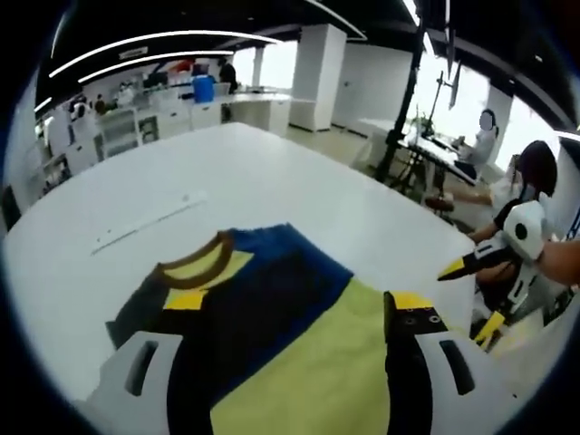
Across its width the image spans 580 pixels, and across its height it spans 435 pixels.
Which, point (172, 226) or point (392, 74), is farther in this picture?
point (392, 74)

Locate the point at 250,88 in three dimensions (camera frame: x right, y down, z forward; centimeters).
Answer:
(-111.0, -294.9, 373.8)

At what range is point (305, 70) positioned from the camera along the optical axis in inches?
128.98

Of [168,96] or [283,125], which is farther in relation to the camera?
[283,125]

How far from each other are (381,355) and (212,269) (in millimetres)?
256

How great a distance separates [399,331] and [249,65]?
679.4 cm

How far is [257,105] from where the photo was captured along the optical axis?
8.578ft

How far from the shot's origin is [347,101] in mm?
4037

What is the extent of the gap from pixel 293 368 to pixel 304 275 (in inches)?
5.14

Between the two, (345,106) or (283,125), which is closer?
(283,125)

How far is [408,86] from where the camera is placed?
1.625ft

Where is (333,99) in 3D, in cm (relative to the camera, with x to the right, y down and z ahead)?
(79.3, -257.6, 373.6)

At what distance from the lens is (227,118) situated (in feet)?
10.658

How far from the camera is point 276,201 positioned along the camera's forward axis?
1.314ft

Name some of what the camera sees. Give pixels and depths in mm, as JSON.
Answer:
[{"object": "thin strip", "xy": [175, 214], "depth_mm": 326}]

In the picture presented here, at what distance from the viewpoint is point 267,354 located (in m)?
0.168

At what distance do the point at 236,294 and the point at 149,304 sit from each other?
0.128 metres

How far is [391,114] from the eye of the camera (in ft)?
11.618
